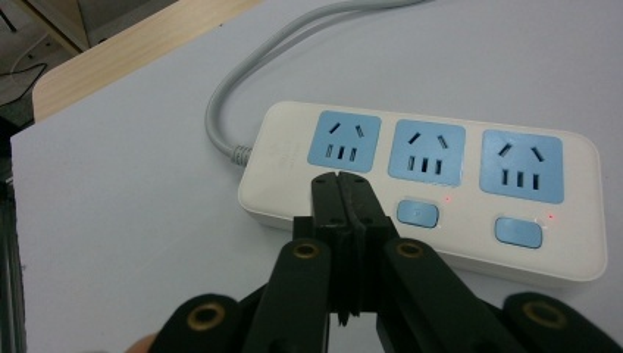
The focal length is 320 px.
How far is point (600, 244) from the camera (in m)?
0.129
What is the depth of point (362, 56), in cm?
23.2
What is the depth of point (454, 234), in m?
0.141
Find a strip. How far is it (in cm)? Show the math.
Pixel: (441, 214)
Edge pixels: (245, 172), (602, 212)
Span in the image = sqrt((602 - 245)**2 + (212 - 172)**2) = 359 px
Physical span ~ 16.6 cm
Depth = focal length * physical span / span in the image = 320 * 16.6 / 359 = 14.8 cm
